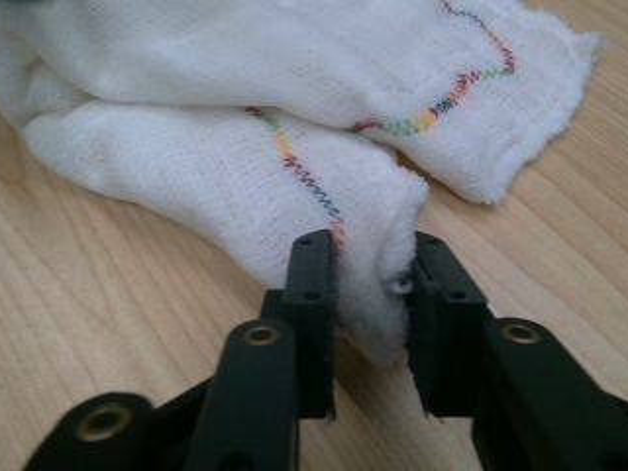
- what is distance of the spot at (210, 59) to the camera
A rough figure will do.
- Roughly 4 in from the viewpoint.
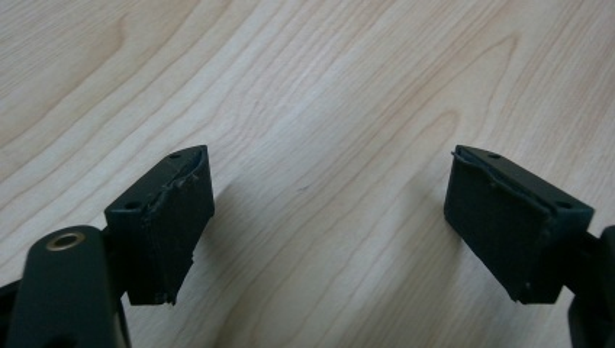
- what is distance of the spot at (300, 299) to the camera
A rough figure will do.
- Roughly 4 in from the viewpoint.
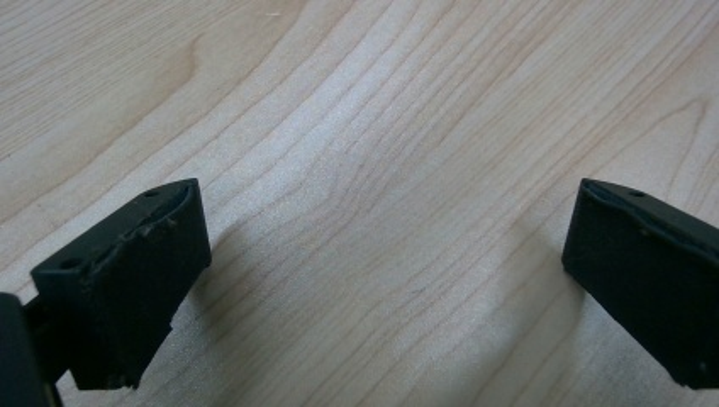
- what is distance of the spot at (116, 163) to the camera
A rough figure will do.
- Roughly 4 in from the viewpoint.
